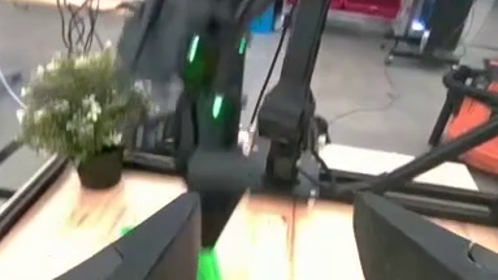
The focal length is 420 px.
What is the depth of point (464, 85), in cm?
234.6
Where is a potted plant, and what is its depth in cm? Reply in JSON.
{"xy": [86, 103], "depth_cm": 56.1}
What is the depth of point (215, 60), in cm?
36.0
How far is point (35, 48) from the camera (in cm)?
327.4
